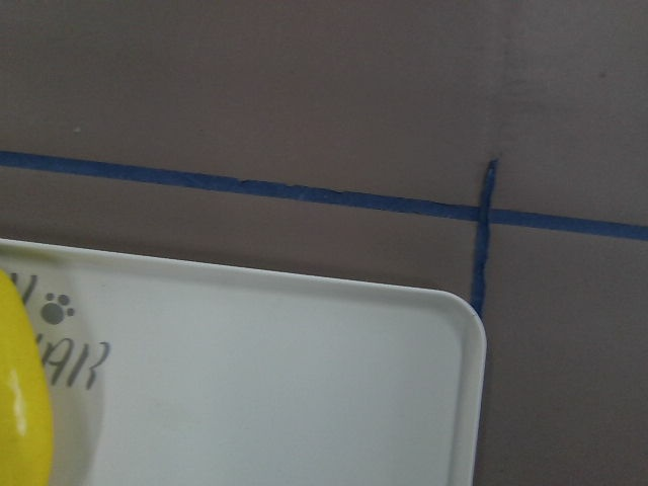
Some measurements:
- what is distance of pixel (270, 443) to the camera
(Unit: cm) Digits only.
= 29.4
- Quick sanity check: pixel (437, 436) more than 40 centimeters out from the camera? (Y/N)
= N
- What's the depth to pixel (39, 318), in cm? Digits only.
= 29.1
